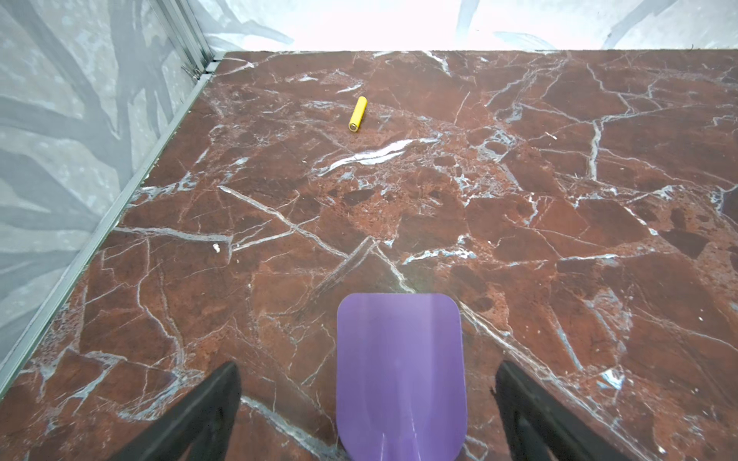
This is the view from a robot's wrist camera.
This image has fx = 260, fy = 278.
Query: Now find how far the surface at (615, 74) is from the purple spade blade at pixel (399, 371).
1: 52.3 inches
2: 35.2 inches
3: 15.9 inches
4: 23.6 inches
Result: 3: 15.9 inches
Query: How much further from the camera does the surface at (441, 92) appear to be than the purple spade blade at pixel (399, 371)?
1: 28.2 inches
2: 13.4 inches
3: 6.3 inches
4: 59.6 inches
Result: 3: 6.3 inches
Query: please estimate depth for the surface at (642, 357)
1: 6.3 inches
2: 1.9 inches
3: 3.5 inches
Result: 1: 6.3 inches
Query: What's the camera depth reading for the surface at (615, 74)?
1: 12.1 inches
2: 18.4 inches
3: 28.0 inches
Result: 1: 12.1 inches
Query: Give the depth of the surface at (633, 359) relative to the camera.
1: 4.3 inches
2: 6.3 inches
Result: 2: 6.3 inches
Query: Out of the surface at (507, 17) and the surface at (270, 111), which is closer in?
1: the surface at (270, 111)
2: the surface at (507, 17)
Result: 1: the surface at (270, 111)
